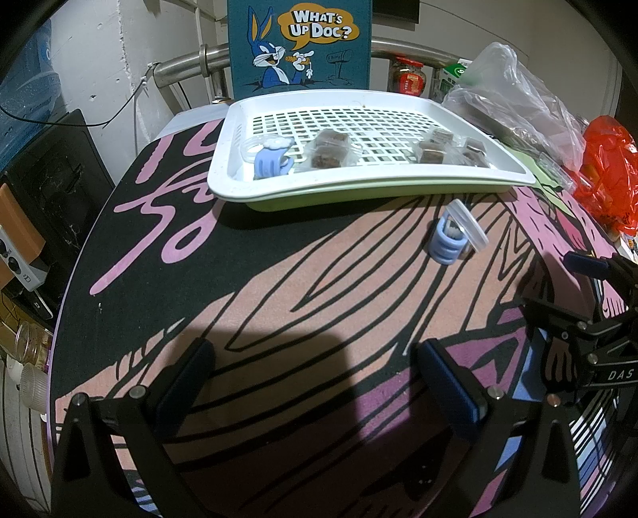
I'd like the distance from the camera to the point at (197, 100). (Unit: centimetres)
About 49.6 cm from the camera.
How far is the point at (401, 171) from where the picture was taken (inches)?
Around 5.6 in.
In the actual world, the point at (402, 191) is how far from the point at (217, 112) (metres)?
Roughly 0.387 m.
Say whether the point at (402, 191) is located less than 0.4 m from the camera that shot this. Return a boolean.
true
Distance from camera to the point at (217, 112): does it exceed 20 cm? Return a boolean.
true
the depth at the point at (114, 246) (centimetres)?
It's roughly 15.5 cm from the lens.
